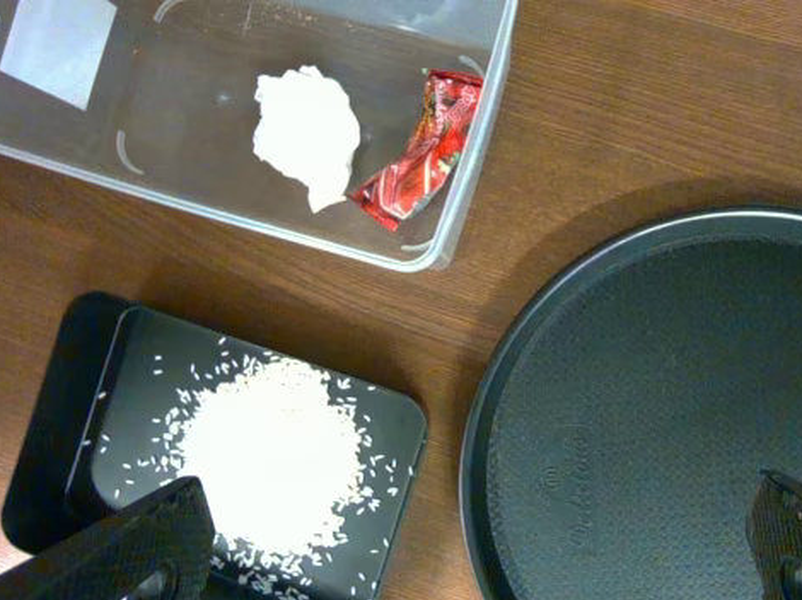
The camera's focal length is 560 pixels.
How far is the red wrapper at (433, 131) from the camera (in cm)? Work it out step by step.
Physical span ≈ 11.6 cm
Edge pixels: (377, 219), (469, 76)
Span in the image = √((469 − 377)² + (219 − 76)²) = 170 px
Depth = focal length × physical span ÷ span in the image = 560 × 11.6 ÷ 170 = 38.2 cm
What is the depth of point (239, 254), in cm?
41.9
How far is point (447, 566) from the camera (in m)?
0.38
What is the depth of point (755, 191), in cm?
37.7
